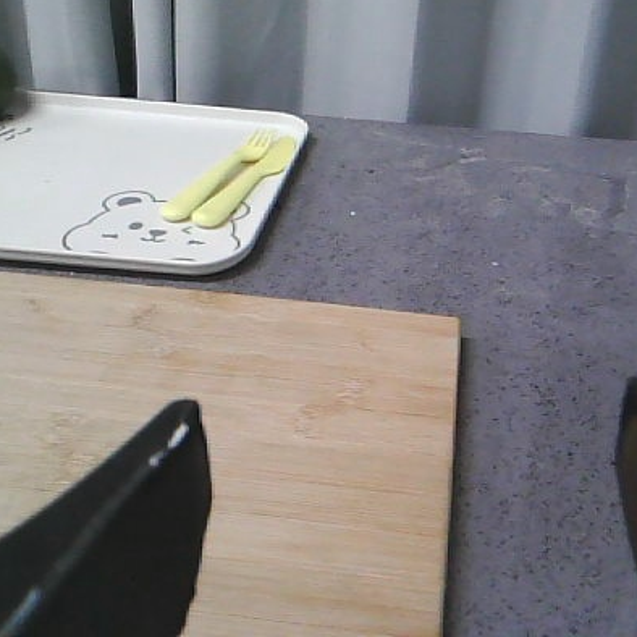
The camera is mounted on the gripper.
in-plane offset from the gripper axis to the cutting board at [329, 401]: Left 41 millimeters, down 141 millimeters
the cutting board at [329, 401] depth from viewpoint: 383 millimeters
